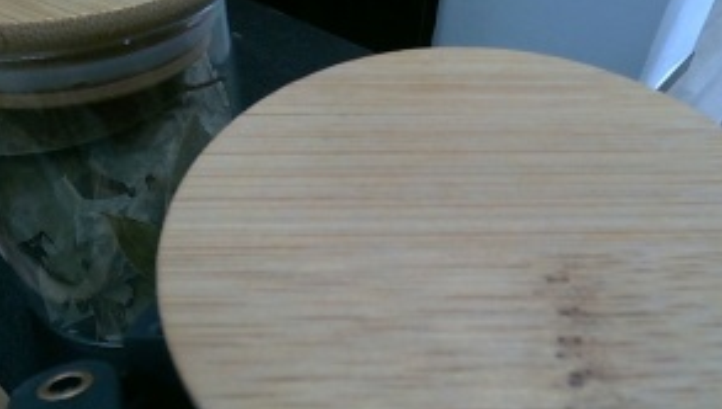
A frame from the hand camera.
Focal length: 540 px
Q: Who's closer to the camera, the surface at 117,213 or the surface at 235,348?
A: The surface at 235,348
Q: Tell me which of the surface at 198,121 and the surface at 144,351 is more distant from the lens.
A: The surface at 198,121
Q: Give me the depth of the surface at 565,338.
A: Approximately 6.1 centimetres
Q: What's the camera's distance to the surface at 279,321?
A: Approximately 6.4 centimetres
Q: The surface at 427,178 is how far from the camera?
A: Approximately 7.8 centimetres
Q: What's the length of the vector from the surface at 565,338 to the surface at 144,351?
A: Approximately 5.8 centimetres
